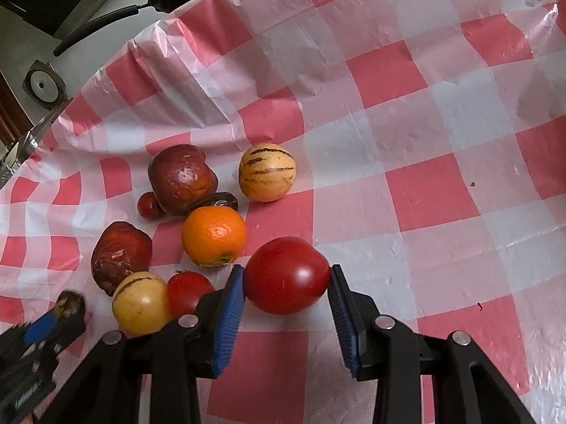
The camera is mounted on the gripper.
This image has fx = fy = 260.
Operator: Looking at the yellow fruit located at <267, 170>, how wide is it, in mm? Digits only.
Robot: 43
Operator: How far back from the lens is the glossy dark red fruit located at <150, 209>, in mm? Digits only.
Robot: 250
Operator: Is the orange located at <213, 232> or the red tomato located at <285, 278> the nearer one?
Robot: red tomato
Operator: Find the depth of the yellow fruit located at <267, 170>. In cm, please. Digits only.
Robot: 18.0
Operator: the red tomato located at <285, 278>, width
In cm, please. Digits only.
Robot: 3.6
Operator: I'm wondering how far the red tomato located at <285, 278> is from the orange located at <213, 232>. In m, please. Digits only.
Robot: 0.069
